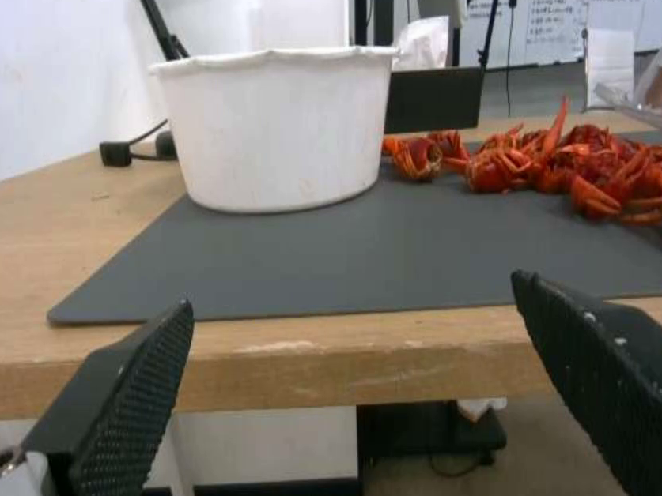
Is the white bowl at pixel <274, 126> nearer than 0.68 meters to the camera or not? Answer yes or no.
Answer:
Yes
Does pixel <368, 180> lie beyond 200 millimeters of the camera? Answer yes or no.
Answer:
Yes
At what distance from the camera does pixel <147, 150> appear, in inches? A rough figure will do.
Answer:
27
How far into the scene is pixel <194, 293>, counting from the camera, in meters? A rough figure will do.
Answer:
0.20
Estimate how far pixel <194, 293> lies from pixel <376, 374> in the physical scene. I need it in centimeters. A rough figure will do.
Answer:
10
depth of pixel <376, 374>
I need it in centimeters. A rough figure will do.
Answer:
15
